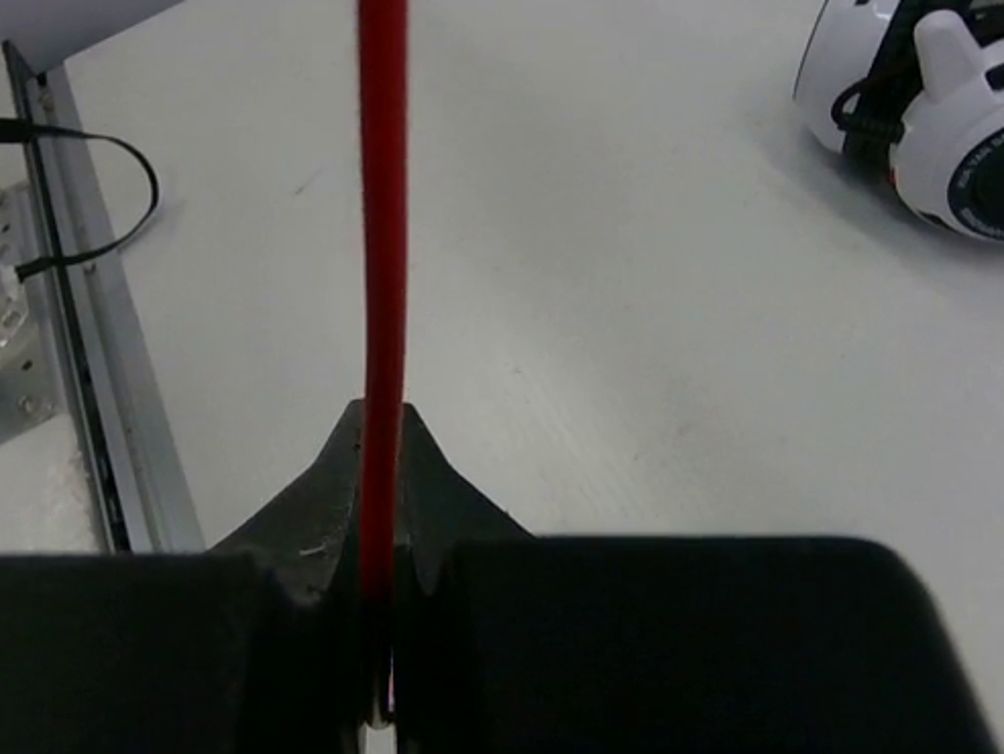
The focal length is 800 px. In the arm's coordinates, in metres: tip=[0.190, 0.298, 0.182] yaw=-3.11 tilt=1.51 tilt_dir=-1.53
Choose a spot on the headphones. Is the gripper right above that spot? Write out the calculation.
Headphones: at (913, 76)
Spot straight below the gripper: (508, 671)
Offset right in the image ≈ 0.195 m
Offset up in the image ≈ 0.193 m
Image right, in the arm's axes = (cos(yaw), sin(yaw)) = (cos(-3.11), sin(-3.11)) = (-1.000, -0.032)
Image up, in the arm's axes = (-sin(yaw), cos(yaw)) = (0.032, -1.000)
Move = offset right × image right + offset up × image up = 0.195 × (-1.000, -0.032) + 0.193 × (0.032, -1.000) = (-0.189, -0.199) m
Goal = tip + move = (0.190, 0.298) + (-0.189, -0.199) = (0.001, 0.099) m
Length of the move = √((-0.189)² + (-0.199)²) = 0.274 m
Lined up (within 0.02 m)? 0.274 ≥ 0.02, so no
